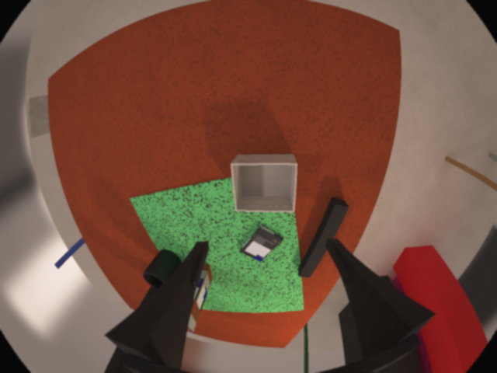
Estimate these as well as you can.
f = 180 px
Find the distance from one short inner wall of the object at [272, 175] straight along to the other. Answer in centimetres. 6.7
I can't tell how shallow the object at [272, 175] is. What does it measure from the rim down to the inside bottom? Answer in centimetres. 3.7
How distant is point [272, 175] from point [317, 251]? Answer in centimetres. 13.8
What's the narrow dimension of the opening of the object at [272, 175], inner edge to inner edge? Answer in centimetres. 5.6
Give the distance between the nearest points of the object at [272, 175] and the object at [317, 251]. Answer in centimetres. 5.5
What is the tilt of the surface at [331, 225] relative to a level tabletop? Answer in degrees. 0
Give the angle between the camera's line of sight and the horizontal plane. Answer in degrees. 64
